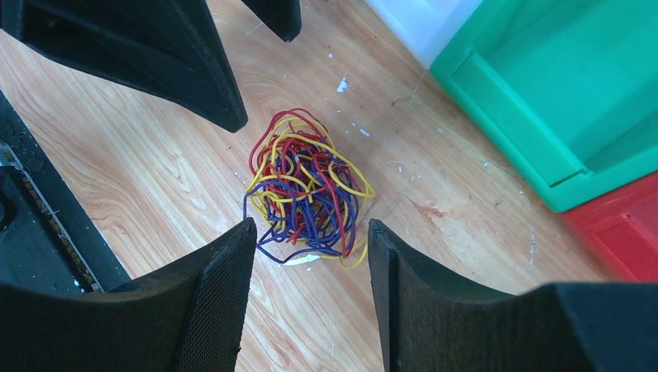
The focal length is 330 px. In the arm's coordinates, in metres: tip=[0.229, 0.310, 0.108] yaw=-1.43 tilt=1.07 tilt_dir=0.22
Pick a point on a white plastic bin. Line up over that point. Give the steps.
White plastic bin: pixel (426, 21)
Going straight down, the gripper lands at: (333, 236)
Gap right in the image ≈ 0.063 m
Gap up in the image ≈ 0.133 m
Image right, in the arm's axes = (cos(yaw), sin(yaw)) = (cos(-1.43), sin(-1.43)) = (0.140, -0.990)
Image up, in the arm's axes = (-sin(yaw), cos(yaw)) = (0.990, 0.140)
Move = gap right · image right + gap up · image up = 0.063 · (0.140, -0.990) + 0.133 · (0.990, 0.140) = (0.140, -0.044) m
New position = tip + move = (0.229, 0.310) + (0.140, -0.044) = (0.369, 0.266) m
Length of the move = √(0.140² + (-0.044)²) = 0.147 m
Already lined up (within 0.02 m)? 0.147 ≥ 0.02, so no
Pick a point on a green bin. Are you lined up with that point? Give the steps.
Green bin: pixel (545, 66)
Going straight down, the gripper lands at: (333, 236)
Gap right in the image ≈ 0.150 m
Gap up in the image ≈ 0.119 m
Image right, in the arm's axes = (cos(yaw), sin(yaw)) = (cos(-1.43), sin(-1.43)) = (0.140, -0.990)
Image up, in the arm's axes = (-sin(yaw), cos(yaw)) = (0.990, 0.140)
Move = gap right · image right + gap up · image up = 0.150 · (0.140, -0.990) + 0.119 · (0.990, 0.140) = (0.139, -0.132) m
New position = tip + move = (0.229, 0.310) + (0.139, -0.132) = (0.368, 0.178) m
Length of the move = √(0.139² + (-0.132)²) = 0.192 m
Lined up (within 0.02 m)? 0.192 ≥ 0.02, so no
